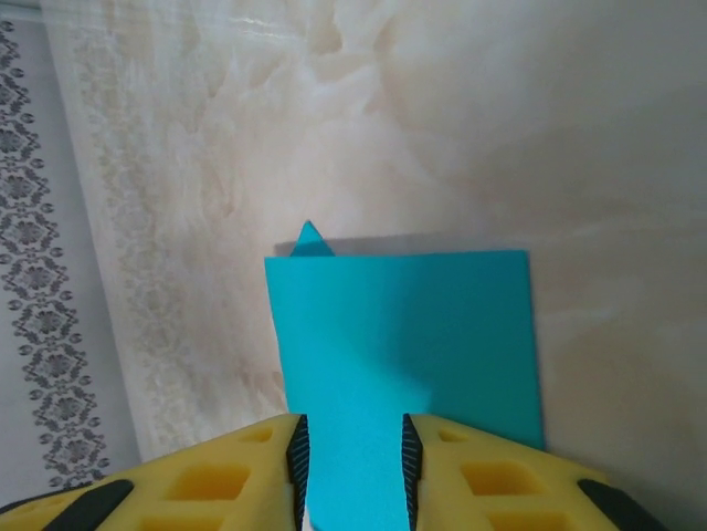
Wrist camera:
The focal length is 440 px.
For point 106,144 versus point 356,66, the deeper object is point 106,144.
The picture puts point 461,90 at a depth of 7.8 centimeters.
Along the camera's viewing axis, point 519,408 is 7.9 centimeters out.
Point 72,301 has a depth from the camera of 58.2 centimeters.
